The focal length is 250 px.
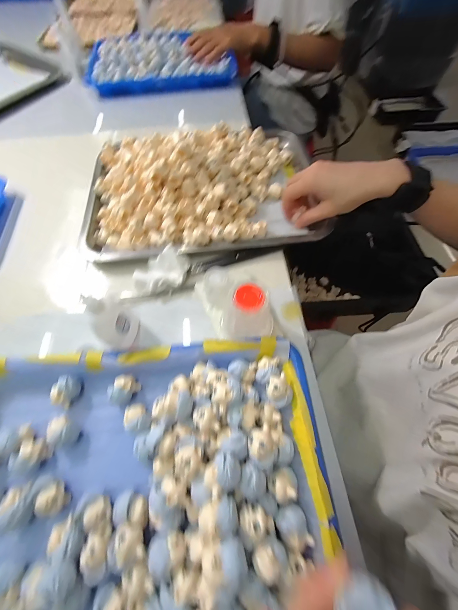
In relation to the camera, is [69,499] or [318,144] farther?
[318,144]

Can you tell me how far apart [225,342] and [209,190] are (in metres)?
0.210

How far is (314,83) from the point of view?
0.718 metres

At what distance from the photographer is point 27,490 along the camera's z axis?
215 mm

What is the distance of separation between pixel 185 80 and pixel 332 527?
2.464 feet

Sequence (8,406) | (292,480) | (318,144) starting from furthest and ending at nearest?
(318,144)
(8,406)
(292,480)

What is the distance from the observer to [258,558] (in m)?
0.172

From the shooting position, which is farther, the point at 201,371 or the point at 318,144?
the point at 318,144

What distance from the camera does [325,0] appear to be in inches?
25.84

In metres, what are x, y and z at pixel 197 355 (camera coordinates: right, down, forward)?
(-0.032, 0.050, 0.253)

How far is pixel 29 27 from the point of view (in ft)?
2.905

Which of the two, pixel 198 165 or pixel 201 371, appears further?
pixel 198 165

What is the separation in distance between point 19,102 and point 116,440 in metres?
0.773

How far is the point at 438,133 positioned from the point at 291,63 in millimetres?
1485

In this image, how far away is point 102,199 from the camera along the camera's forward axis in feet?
1.251

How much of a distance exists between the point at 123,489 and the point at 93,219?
34.7 centimetres

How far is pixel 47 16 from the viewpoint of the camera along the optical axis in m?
0.862

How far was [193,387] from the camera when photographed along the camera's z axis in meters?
0.250

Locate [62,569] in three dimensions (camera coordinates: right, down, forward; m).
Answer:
(-0.116, 0.185, 0.175)

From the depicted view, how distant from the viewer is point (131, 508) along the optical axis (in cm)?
19.9

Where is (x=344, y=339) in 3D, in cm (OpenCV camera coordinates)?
(20.7, 6.2, 45.3)

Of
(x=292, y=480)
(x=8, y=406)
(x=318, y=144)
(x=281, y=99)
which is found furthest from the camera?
(x=318, y=144)

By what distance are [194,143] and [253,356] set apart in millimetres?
298
